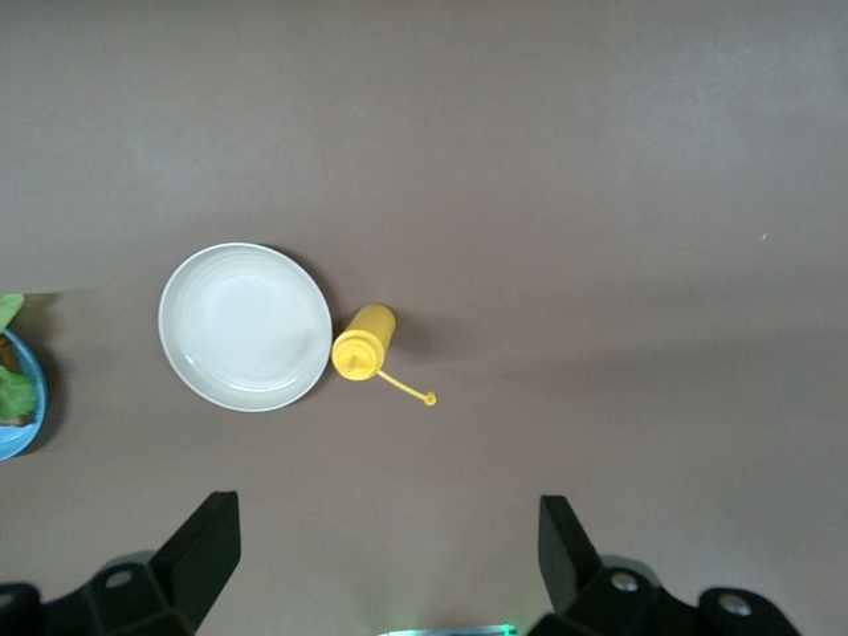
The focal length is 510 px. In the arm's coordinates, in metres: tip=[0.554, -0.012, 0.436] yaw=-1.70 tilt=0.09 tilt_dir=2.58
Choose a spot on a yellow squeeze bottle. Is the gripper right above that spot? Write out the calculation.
Yellow squeeze bottle: pixel (361, 347)
Where the gripper would land: (428, 297)
Offset right in the picture: about -0.056 m
Offset up in the picture: about -0.021 m
Picture right, in the arm's axes = (cos(yaw), sin(yaw)) = (cos(-1.70), sin(-1.70)) = (-0.129, -0.992)
Picture up, in the arm's axes = (-sin(yaw), cos(yaw)) = (0.992, -0.129)
Move = offset right * picture right + offset up * picture up = -0.056 * (-0.129, -0.992) + (-0.021) * (0.992, -0.129) = (-0.014, 0.058) m
New position = tip + move = (0.554, -0.012) + (-0.014, 0.058) = (0.540, 0.046) m
Distance to move = sqrt((-0.014)^2 + 0.058^2) = 0.060 m
Lined up (within 0.02 m)? 0.060 >= 0.02, so no
